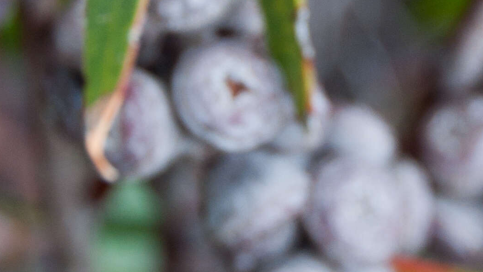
What's the distance to pixel x=340, y=170 from the camera position? -> 20.3 centimeters
What's the distance to the grey seed capsule at x=229, y=95 from the camera position? -> 19.4 centimeters
What's the distance to pixel x=285, y=267 from the camera position? -> 20.6 centimeters
What's the distance to pixel x=481, y=225 from the camera position? -> 22.2 centimeters
What's the distance to pixel x=367, y=269 from the camera position? -> 20.6 centimeters
Quick check: how far is pixel x=481, y=225 from the grey seed capsule at x=229, y=95? -> 4.3 centimeters
